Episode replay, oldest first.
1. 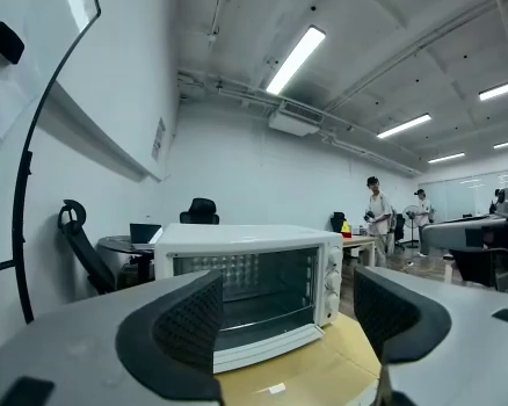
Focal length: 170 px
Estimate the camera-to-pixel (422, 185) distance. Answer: approximately 4.39 m
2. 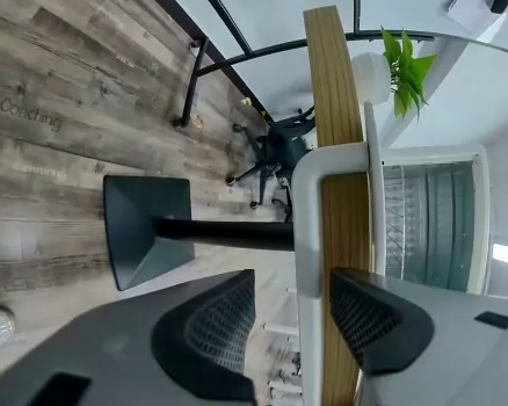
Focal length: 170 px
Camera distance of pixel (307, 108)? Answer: approximately 1.39 m
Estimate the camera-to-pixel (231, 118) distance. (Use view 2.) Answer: approximately 1.12 m
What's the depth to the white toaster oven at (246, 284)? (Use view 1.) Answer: approximately 0.57 m
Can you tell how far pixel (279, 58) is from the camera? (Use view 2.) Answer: approximately 0.86 m
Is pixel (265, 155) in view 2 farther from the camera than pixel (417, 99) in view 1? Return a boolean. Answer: false
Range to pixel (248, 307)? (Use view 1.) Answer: approximately 0.50 m
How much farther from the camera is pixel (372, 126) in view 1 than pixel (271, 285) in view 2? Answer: 1.98 m
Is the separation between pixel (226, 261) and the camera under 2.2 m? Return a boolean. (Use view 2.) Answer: true
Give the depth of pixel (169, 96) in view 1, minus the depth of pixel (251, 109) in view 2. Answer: 0.88 m
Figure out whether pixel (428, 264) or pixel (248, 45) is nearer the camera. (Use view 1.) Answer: pixel (248, 45)
